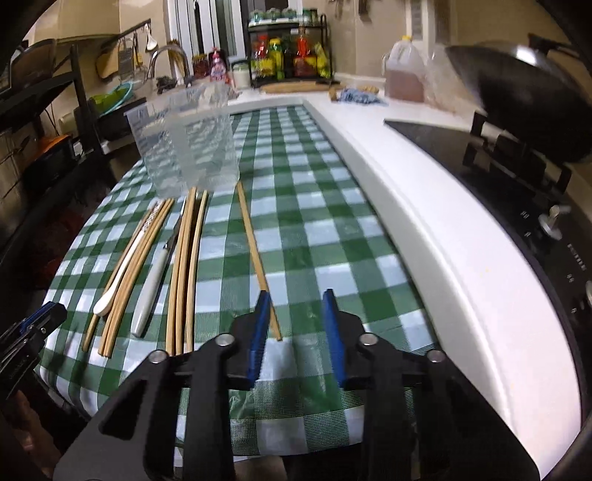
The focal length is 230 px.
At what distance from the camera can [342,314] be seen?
3.88 inches

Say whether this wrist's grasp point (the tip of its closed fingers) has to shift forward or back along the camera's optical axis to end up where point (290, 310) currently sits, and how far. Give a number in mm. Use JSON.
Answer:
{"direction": "forward", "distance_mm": 41}

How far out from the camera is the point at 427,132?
0.998ft

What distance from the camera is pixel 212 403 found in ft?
0.159

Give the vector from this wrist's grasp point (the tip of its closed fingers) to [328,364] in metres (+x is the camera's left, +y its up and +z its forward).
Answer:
(-0.021, -0.047, 0.009)

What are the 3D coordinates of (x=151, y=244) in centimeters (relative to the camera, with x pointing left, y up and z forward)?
(17.3, -0.2, 23.3)

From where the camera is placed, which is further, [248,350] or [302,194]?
[302,194]

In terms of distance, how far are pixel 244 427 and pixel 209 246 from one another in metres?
0.176

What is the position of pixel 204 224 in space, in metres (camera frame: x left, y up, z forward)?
(0.109, 0.021, 0.255)

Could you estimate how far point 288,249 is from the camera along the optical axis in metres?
0.217

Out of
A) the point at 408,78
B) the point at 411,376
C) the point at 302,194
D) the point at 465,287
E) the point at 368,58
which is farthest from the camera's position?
the point at 368,58

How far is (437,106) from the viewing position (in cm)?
54.2

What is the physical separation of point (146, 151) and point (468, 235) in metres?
0.389

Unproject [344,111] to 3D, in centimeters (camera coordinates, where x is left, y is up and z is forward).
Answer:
(-10.1, 27.2, 41.1)

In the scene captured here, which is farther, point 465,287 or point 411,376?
point 465,287

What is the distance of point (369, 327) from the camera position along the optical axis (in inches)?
6.10

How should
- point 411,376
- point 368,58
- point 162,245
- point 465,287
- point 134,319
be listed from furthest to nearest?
1. point 368,58
2. point 162,245
3. point 134,319
4. point 465,287
5. point 411,376

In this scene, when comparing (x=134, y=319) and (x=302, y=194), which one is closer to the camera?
(x=134, y=319)

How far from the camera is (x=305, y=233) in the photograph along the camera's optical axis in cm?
23.1

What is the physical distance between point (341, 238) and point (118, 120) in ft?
2.708

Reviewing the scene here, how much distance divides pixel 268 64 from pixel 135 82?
800 millimetres

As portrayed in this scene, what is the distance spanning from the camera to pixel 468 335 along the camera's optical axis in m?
0.092

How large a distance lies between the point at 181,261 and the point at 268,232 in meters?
0.094

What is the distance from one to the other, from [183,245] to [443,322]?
0.784 ft

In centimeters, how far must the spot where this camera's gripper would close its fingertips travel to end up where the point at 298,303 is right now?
4.7

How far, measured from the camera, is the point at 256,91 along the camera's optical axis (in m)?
0.829

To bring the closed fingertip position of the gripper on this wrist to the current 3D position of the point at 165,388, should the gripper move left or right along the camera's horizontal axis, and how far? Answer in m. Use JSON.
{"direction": "left", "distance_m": 0.044}
